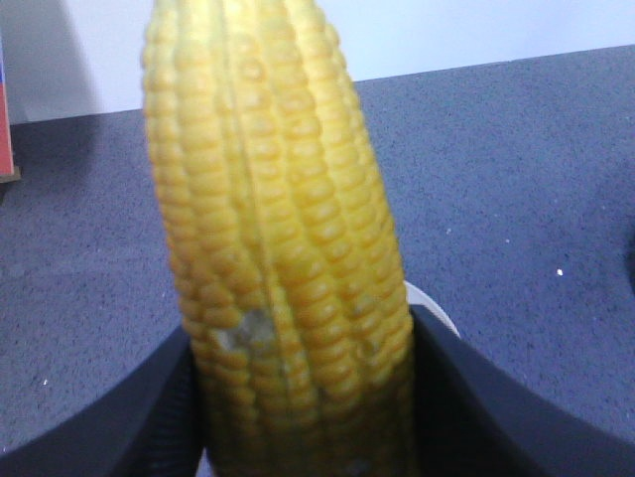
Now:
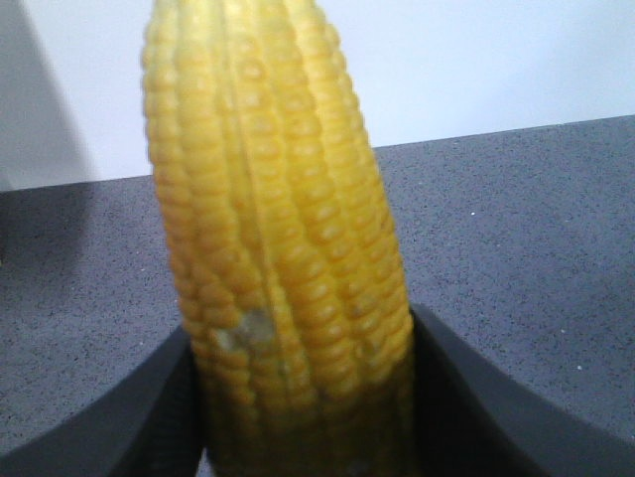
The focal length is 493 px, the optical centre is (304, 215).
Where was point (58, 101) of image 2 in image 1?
[70, 37]
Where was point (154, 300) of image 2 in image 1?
[155, 204]
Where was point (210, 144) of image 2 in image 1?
moved
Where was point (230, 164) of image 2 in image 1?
moved
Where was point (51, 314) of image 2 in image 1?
[67, 216]
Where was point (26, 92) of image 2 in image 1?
[43, 28]
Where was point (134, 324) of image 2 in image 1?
[138, 221]
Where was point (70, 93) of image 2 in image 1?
[81, 29]
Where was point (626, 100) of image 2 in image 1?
[565, 38]
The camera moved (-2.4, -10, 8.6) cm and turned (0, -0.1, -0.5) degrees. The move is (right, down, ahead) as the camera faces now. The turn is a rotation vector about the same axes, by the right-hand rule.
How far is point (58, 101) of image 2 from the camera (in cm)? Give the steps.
Match in image 1: (70, 37)
Lens distortion: small
Corrected for the turn = (70, 37) rotated by (0, 0.1, 0.5) degrees = (73, 35)
Disparity in y = 35 - 101 = -66 px
Pixels from centre = 35 - 215 = -180 px
Depth = (focal length * move down - pixels from centre * move ahead) / disparity = (493 * (-10) - (-180) * 8.6) / (-66) = (-4930 - (-1548)) / (-66) = -3382 / (-66) = 51.2 cm
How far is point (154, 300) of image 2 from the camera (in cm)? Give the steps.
Match in image 1: (155, 204)
Lens distortion: small
Corrected for the turn = (155, 204) rotated by (0, 0.1, 0.5) degrees = (156, 203)
Disparity in y = 203 - 300 = -97 px
Pixels from centre = 203 - 215 = -12 px
Depth = (focal length * move down - pixels from centre * move ahead) / disparity = (493 * (-10) - (-12) * 8.6) / (-97) = (-4930 - (-103.2)) / (-97) = -4826.8 / (-97) = 49.8 cm
